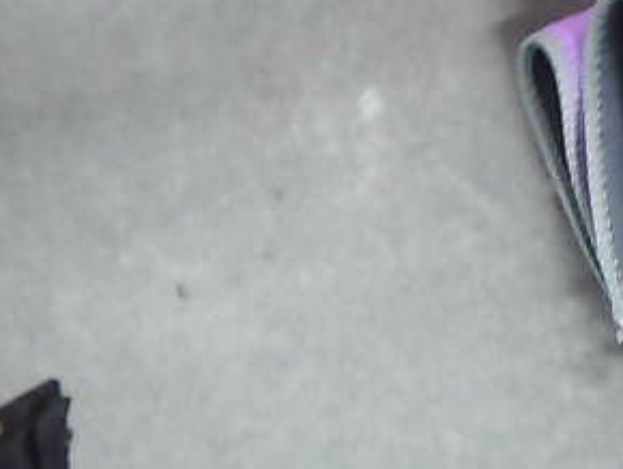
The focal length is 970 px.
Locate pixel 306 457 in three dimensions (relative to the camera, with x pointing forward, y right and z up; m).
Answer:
(0.317, -0.001, -0.070)

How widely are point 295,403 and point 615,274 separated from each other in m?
0.112

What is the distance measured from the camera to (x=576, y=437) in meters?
0.329

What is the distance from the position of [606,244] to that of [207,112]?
13.8cm

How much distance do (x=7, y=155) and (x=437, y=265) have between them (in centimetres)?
13.9

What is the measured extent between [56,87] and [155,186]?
0.140 feet

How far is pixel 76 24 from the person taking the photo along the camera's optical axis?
0.316 meters

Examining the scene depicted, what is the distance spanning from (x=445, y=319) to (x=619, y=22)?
0.371 feet

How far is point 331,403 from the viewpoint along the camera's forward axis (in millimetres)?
319

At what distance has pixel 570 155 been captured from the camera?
317 millimetres

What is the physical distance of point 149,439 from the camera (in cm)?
31.0

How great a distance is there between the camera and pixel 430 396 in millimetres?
323

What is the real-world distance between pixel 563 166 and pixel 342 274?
8.6 cm

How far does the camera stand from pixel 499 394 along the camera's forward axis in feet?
1.070

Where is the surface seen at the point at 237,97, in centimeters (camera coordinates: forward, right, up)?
(32.1, -2.4, 4.5)

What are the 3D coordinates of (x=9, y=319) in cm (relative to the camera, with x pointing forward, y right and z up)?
(30.7, -8.9, -2.5)

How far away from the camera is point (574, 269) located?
33.3cm

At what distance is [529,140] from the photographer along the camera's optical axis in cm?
33.4
